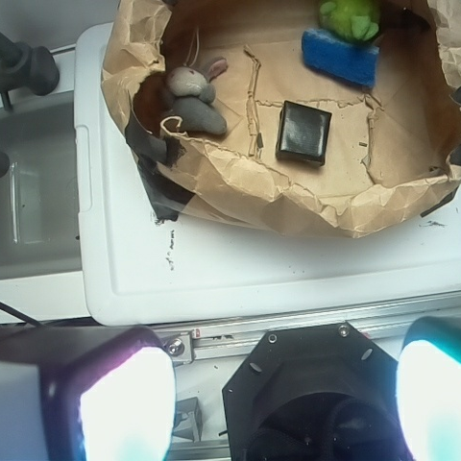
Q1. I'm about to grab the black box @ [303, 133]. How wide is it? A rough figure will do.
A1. 42 millimetres

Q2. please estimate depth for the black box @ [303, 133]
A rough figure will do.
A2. 270 millimetres

